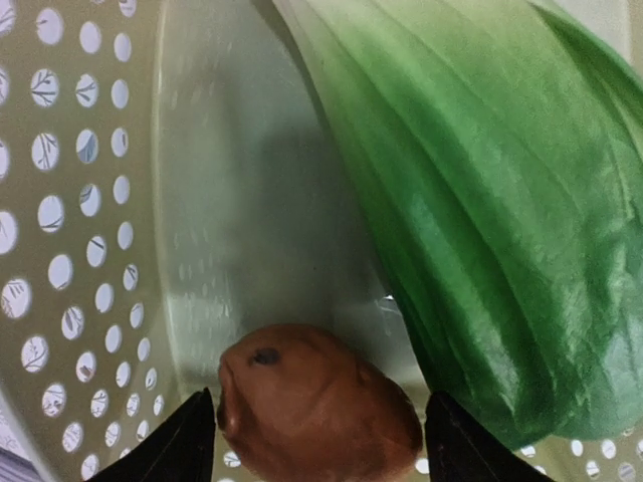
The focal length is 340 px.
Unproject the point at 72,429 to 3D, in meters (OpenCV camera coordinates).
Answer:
(-0.068, 0.053, 0.067)

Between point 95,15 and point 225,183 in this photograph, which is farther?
point 225,183

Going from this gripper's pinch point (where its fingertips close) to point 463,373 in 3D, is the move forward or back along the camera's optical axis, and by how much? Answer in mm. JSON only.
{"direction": "back", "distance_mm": 18}

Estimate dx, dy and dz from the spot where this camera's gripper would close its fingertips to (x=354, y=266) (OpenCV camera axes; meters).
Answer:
(0.012, -0.041, 0.028)

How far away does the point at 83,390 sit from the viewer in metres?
0.075

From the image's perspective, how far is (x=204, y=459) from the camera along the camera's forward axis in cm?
8.0

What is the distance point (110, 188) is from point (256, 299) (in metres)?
0.067

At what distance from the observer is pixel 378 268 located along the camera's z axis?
0.398ft

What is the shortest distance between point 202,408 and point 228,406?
1.0 cm

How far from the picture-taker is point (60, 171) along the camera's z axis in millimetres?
66

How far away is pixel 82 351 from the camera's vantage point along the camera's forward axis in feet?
0.250

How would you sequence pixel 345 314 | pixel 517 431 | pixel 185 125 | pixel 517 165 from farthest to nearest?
1. pixel 345 314
2. pixel 185 125
3. pixel 517 431
4. pixel 517 165

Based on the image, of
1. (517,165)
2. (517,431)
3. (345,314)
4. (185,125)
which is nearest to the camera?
(517,165)

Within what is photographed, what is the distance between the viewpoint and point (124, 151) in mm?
92

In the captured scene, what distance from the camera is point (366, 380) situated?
9.5 cm

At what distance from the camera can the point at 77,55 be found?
62 mm

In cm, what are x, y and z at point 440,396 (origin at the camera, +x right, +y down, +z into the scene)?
(3.4, 4.5, 8.6)

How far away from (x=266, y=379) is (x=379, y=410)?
3.3 cm

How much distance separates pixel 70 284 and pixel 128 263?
0.028m

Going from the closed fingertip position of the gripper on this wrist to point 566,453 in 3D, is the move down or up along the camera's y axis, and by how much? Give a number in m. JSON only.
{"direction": "down", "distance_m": 0.056}

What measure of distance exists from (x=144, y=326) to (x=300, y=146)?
86mm

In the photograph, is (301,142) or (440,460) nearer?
(440,460)

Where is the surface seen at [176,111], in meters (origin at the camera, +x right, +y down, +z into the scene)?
(-0.049, -0.043, 0.106)

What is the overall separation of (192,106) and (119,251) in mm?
54

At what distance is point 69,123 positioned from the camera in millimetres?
66

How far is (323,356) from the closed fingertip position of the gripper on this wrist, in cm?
1.7

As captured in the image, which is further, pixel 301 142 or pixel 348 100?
pixel 301 142
